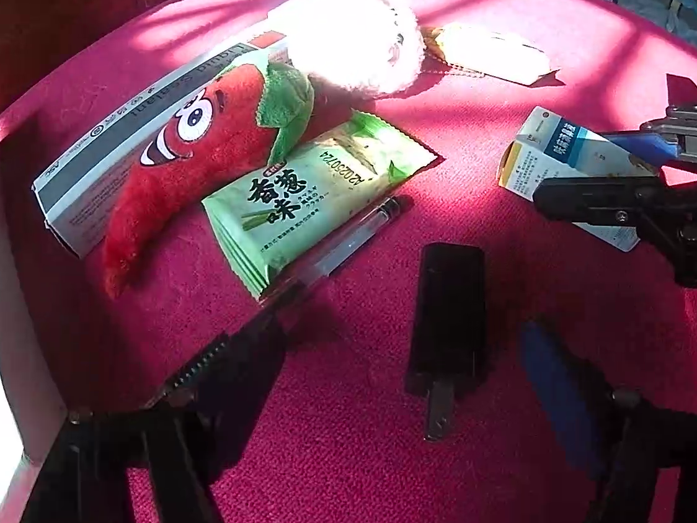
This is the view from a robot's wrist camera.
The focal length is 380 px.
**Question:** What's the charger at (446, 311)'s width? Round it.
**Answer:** Width-wise, the charger at (446, 311) comes in at 2 cm.

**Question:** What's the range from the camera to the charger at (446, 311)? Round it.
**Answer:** In camera coordinates, the charger at (446, 311) has a depth of 11 cm.

